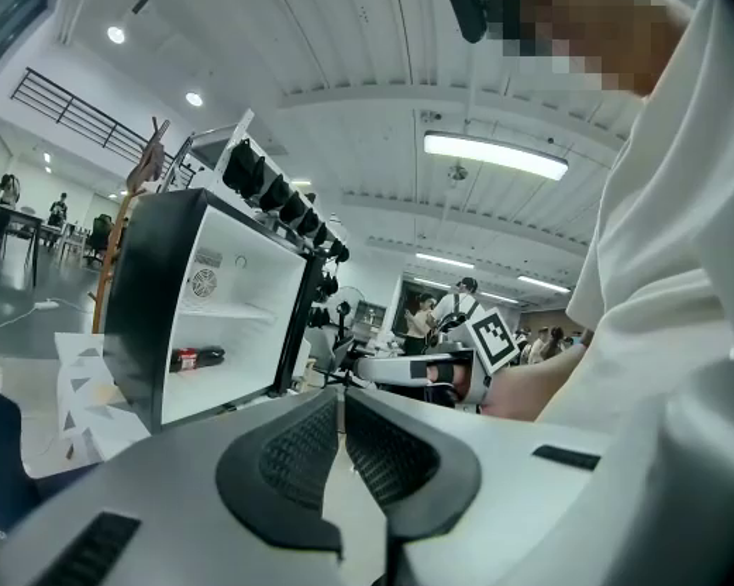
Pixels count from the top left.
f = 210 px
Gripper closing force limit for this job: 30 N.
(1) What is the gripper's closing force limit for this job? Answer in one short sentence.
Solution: The closing force limit is 30 N.
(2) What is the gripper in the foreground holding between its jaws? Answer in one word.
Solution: Nothing
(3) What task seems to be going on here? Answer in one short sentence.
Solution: Someone seems to be using a hand-held gripper near an open cabinet, perhaps to move an item in or out of it.
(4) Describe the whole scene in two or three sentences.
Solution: A pair of black, textured gripper fingers is in the foreground, with a person in a light-coloured top on the right and a second device bearing a black-and-white square marker near their arm. To the left is an open, dark-sided cabinet with a white interior and a dark item with a red label inside. Behind them is a large bright room with ceiling lights, a railing, furniture and several people.
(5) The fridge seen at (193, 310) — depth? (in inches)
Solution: Close to 13.2 inches.
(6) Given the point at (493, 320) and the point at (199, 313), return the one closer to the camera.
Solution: The point at (493, 320), by the look of it.
